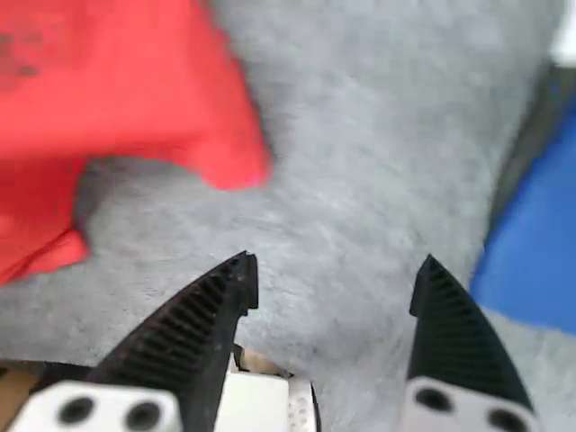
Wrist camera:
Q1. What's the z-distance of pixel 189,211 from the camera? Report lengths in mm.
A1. around 215 mm

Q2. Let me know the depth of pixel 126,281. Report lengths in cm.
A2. around 24.2 cm

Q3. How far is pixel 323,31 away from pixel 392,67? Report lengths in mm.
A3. around 32 mm

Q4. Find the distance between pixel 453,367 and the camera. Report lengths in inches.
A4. around 3.3 in

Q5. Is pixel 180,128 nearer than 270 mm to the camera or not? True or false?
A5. true

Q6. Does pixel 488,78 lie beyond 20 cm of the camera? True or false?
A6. false

